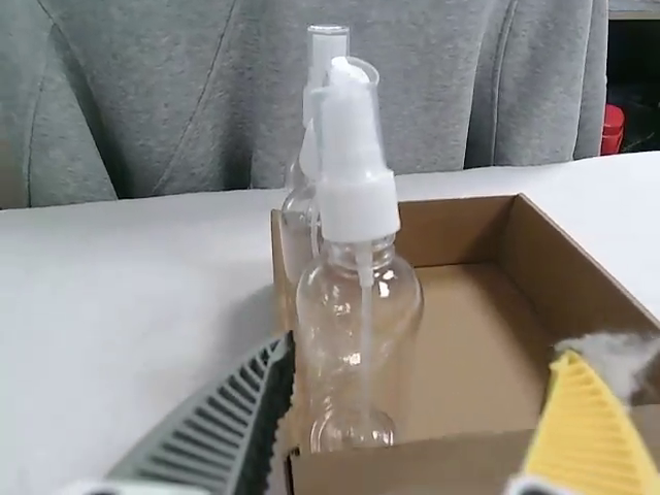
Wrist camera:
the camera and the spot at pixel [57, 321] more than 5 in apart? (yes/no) yes
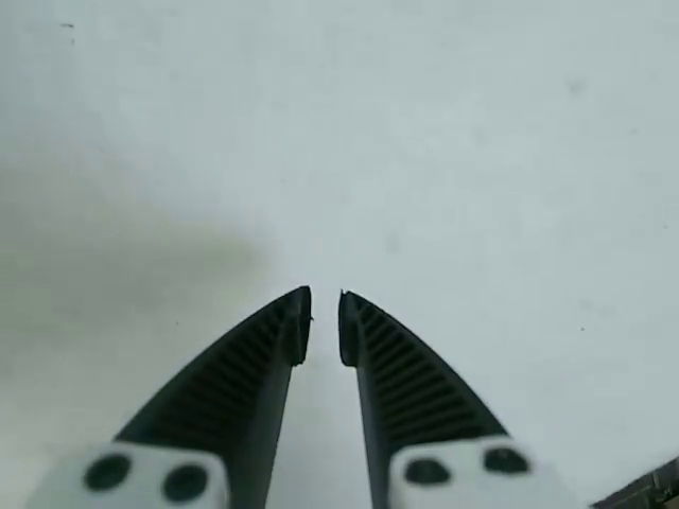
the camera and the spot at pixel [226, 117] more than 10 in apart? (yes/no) no
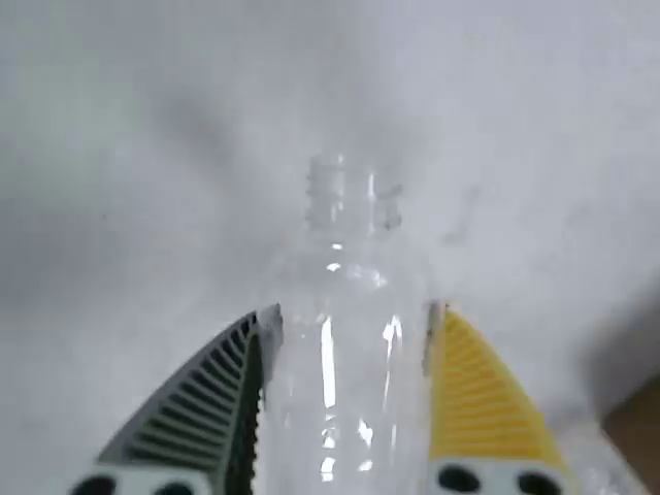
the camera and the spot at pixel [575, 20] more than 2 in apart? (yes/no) yes
